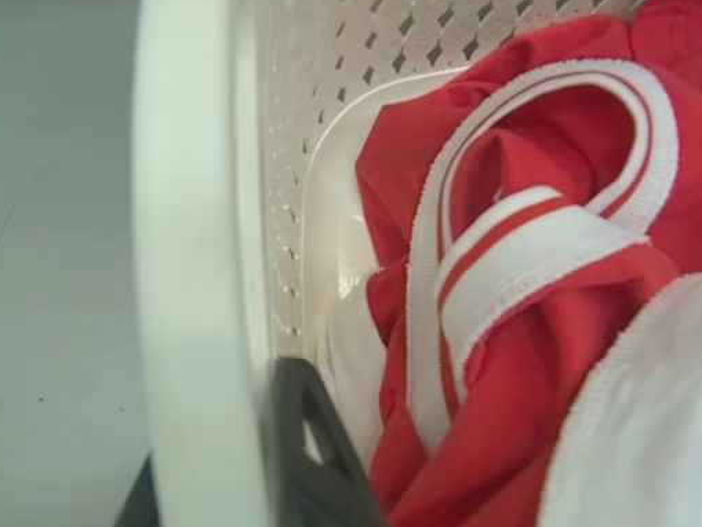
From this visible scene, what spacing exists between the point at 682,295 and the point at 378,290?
0.066m

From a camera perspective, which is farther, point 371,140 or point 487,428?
point 371,140

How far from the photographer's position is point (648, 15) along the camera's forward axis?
0.671 ft

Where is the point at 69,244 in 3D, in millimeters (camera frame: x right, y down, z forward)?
(-96, -7, 223)

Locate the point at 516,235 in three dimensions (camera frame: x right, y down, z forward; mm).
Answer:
(32, -5, 141)

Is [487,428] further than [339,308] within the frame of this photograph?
No

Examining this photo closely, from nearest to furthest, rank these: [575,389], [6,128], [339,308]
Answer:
[575,389], [339,308], [6,128]

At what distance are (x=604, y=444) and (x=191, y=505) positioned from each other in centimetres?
8.8

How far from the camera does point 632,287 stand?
140 mm

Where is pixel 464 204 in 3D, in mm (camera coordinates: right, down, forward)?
(24, -12, 156)

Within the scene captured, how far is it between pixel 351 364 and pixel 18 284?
0.124 meters

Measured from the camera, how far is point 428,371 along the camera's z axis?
0.479 ft

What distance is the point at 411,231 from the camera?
0.164 m

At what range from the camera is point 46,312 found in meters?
0.218

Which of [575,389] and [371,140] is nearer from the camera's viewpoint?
[575,389]

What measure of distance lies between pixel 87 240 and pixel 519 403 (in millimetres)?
156

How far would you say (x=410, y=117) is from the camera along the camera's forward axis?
190mm

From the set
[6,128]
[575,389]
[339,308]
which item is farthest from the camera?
[6,128]

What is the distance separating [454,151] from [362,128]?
4.1 centimetres

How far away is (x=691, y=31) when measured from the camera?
20.2 centimetres

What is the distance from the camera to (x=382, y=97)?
0.655 feet

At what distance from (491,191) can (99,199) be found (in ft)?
0.445

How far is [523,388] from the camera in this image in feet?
0.445
